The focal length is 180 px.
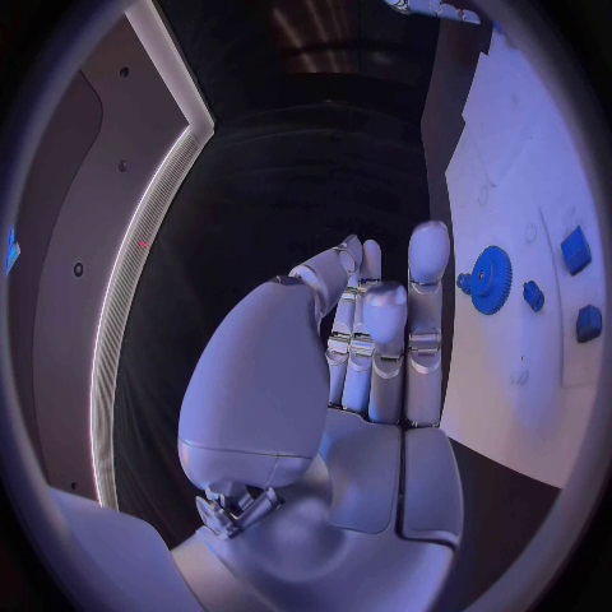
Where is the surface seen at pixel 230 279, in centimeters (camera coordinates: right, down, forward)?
(-35.6, -9.9, 74.0)

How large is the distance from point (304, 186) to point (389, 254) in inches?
18.75

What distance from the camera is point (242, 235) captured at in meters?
0.78

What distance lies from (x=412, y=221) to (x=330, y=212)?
0.35 meters

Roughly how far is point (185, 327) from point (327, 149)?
3.437 ft

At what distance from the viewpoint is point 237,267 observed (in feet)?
2.44

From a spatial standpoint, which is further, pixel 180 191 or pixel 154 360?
pixel 180 191

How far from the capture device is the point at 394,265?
0.59 meters

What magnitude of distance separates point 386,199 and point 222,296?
31.69 inches

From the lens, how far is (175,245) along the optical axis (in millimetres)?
927

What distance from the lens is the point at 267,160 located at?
2.912ft

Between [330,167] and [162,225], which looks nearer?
[330,167]

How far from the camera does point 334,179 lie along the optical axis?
0.74m

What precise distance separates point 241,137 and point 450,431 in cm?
165.2

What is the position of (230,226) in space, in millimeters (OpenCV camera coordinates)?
(-411, -339, 822)

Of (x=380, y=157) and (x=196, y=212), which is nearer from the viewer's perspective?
(x=380, y=157)

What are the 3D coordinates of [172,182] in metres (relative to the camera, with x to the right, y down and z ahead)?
(-1.164, -0.852, 1.074)

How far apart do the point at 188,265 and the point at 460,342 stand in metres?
1.13

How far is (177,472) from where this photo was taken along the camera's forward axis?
54.6 cm

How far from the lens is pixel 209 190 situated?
0.97 meters

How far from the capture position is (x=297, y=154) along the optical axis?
836 mm
